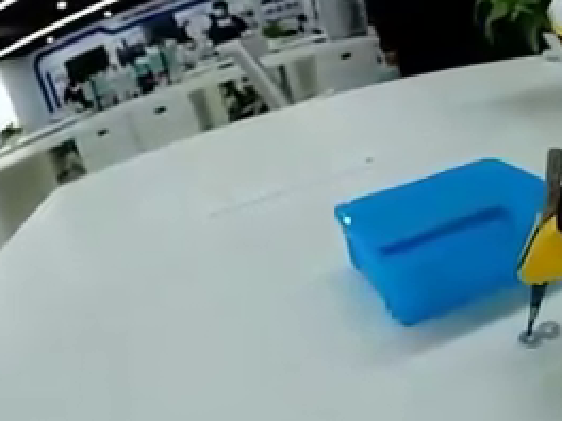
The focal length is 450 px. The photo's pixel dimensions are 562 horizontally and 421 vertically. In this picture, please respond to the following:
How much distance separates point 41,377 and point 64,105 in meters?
5.809

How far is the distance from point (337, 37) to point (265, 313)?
3.172 m

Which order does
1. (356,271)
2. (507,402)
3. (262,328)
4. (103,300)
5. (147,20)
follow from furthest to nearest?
(147,20)
(103,300)
(356,271)
(262,328)
(507,402)

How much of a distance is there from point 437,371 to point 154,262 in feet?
1.164

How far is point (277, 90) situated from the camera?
4.182ft

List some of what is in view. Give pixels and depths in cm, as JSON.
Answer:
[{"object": "tweezers", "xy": [537, 298], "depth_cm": 24.3}]

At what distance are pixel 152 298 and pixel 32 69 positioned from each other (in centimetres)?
646.6

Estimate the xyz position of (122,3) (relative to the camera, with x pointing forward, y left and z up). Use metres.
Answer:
(5.081, 2.016, 2.703)

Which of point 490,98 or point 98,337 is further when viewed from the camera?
point 490,98

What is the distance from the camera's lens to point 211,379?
0.301m

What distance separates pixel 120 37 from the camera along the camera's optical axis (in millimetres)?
5030

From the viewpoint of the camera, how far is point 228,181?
0.698 m

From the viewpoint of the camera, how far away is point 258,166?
72.9 cm

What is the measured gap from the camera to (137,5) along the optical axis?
5.163 meters

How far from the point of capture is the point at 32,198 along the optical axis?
3.188 meters

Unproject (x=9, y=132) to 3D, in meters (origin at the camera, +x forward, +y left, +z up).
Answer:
(4.718, 3.295, 1.029)

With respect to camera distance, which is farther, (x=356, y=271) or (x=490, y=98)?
(x=490, y=98)

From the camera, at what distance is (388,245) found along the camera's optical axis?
39.1cm
